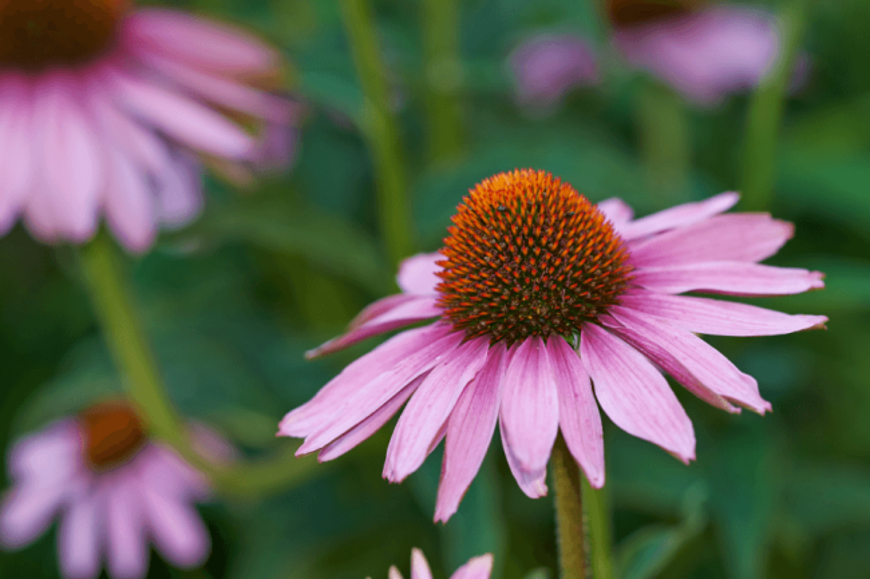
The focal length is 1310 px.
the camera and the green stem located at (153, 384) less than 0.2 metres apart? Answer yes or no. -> no
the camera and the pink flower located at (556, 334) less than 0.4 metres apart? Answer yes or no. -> yes
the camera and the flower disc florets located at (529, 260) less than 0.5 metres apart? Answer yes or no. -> yes
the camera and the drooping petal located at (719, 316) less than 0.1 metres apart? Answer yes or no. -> no
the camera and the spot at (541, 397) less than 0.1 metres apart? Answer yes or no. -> no
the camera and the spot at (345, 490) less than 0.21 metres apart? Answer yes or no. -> no
